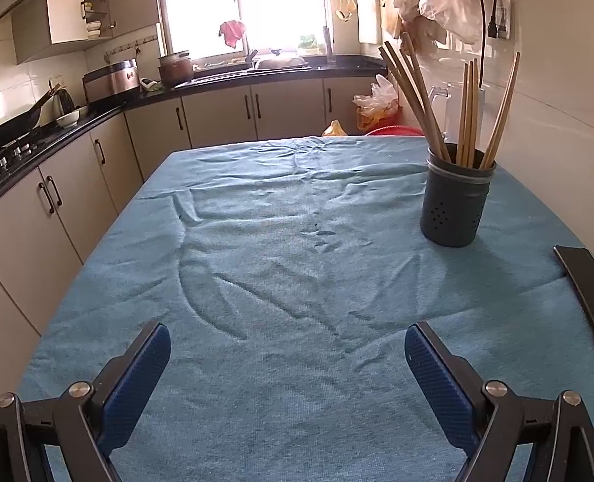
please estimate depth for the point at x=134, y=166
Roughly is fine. Estimated at 60 inches.
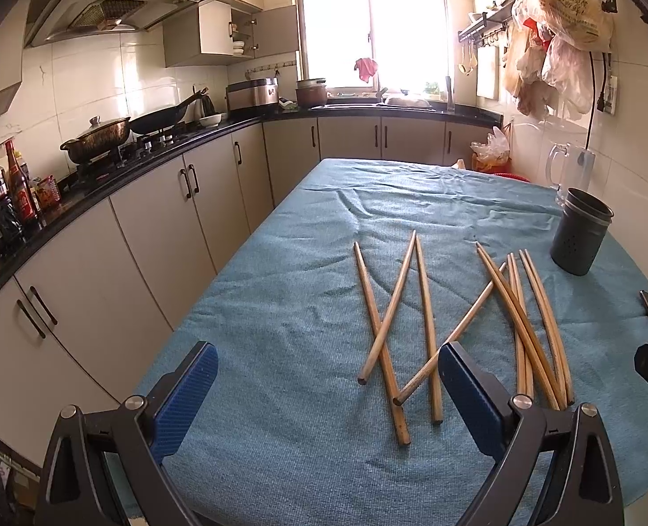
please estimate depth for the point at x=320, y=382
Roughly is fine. Estimated at 7 inches.
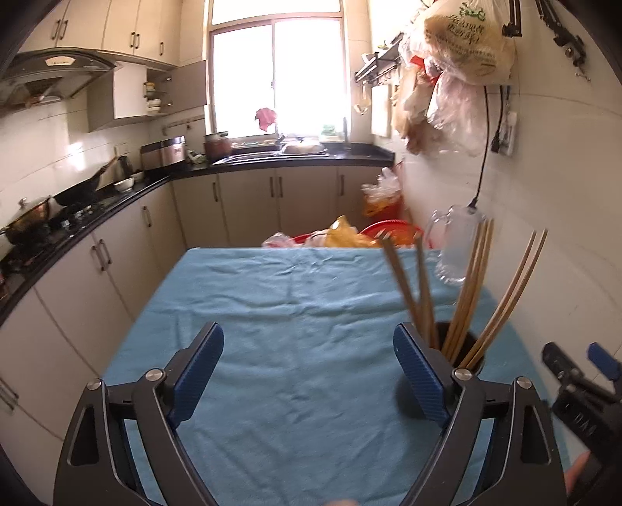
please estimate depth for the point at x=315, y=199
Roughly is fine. Estimated at 56 inches.
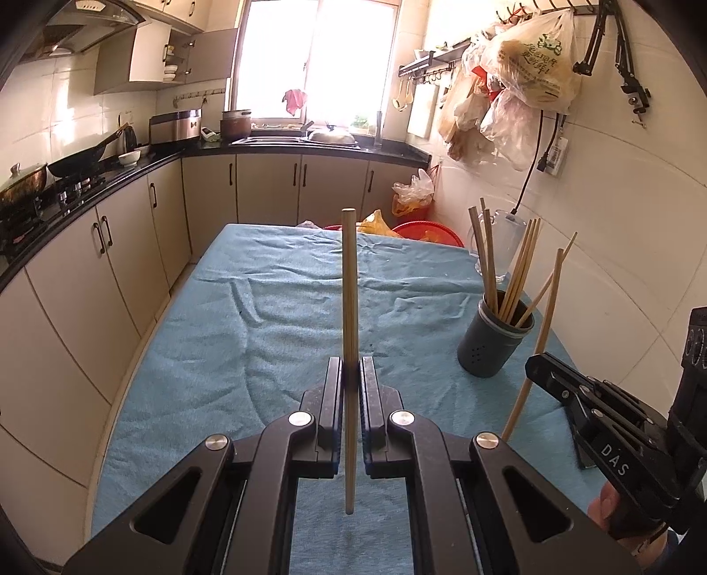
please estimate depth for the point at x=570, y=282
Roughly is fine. Estimated at 20 inches.
